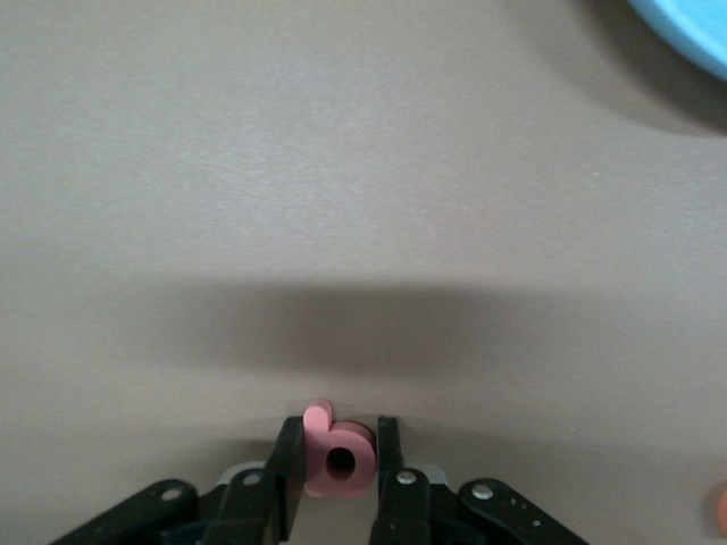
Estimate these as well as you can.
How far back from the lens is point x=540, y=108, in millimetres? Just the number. 154
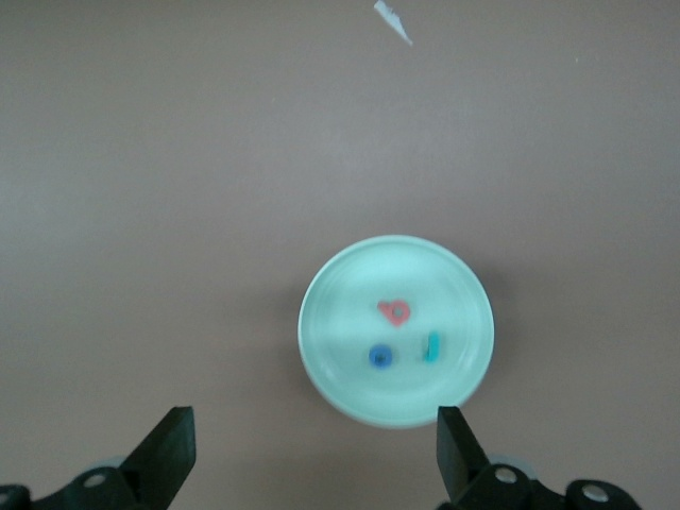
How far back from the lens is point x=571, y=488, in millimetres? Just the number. 99
